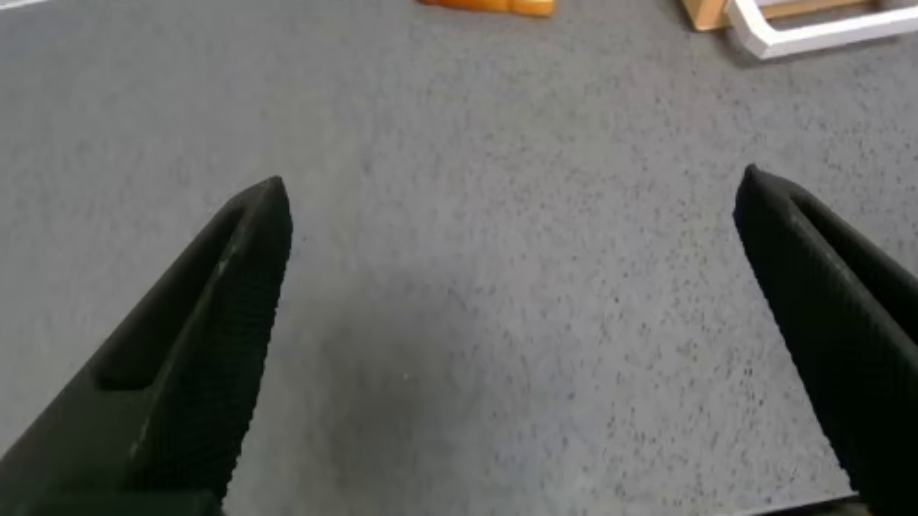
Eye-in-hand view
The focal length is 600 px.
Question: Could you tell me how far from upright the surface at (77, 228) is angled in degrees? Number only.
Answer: 90

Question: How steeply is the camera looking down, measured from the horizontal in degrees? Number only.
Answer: 67

